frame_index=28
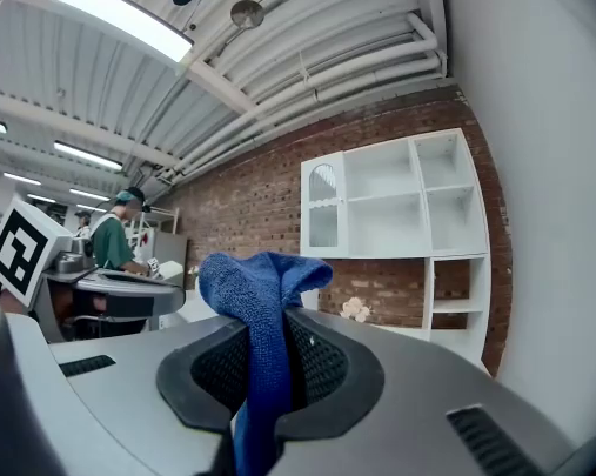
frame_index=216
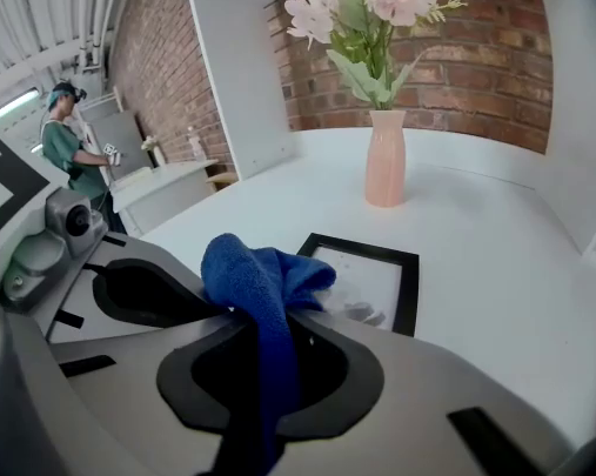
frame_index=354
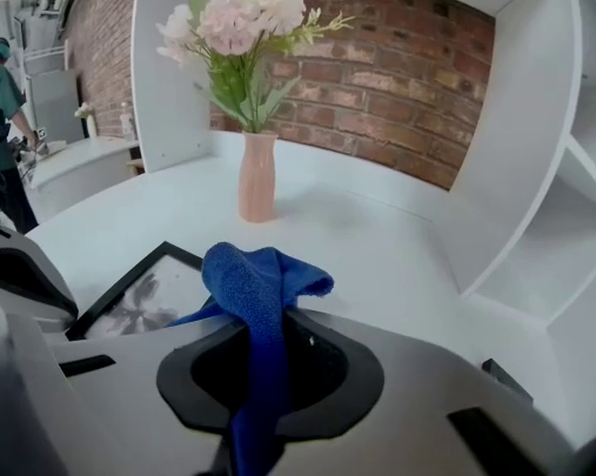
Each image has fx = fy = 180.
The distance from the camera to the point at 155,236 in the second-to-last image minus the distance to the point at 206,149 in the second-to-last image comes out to -2 feet.
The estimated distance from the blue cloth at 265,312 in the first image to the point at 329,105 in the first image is 5 feet.
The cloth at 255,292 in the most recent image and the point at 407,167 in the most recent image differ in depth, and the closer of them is the cloth at 255,292 in the most recent image.
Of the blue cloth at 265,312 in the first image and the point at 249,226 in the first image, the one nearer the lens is the blue cloth at 265,312 in the first image.
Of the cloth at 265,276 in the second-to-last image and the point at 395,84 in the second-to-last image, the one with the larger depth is the point at 395,84 in the second-to-last image.
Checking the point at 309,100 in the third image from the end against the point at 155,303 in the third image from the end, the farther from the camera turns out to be the point at 309,100 in the third image from the end.
